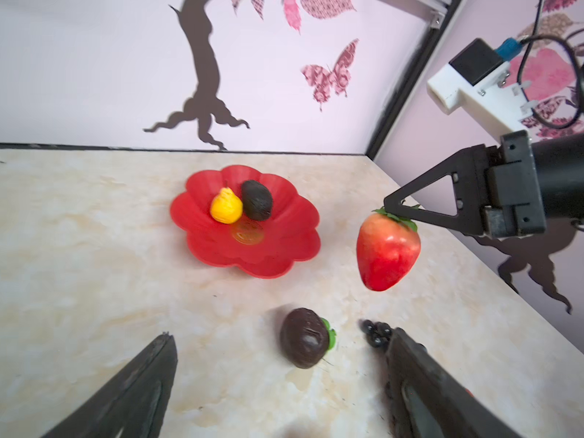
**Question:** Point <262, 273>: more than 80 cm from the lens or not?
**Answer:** no

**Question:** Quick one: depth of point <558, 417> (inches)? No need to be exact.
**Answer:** approx. 16 in

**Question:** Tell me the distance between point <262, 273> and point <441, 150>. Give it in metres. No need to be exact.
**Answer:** approx. 0.67 m

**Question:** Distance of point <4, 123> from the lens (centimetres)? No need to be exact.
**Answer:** approx. 41 cm

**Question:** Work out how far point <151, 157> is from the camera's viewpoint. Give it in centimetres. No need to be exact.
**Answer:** approx. 50 cm

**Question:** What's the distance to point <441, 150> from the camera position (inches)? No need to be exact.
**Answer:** approx. 29 in

